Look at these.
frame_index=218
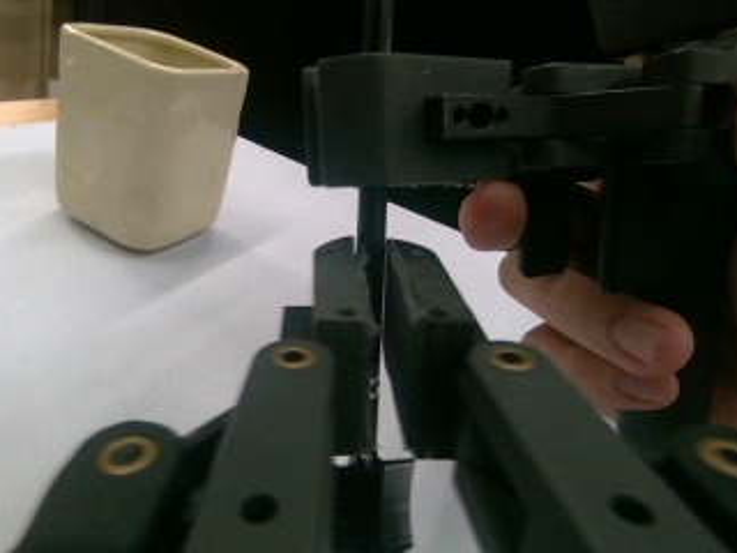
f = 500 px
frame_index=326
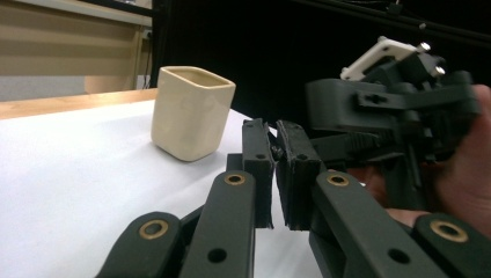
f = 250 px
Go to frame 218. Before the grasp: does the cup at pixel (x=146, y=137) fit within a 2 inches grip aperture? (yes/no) no
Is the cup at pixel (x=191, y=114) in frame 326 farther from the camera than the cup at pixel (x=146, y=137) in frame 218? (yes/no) yes
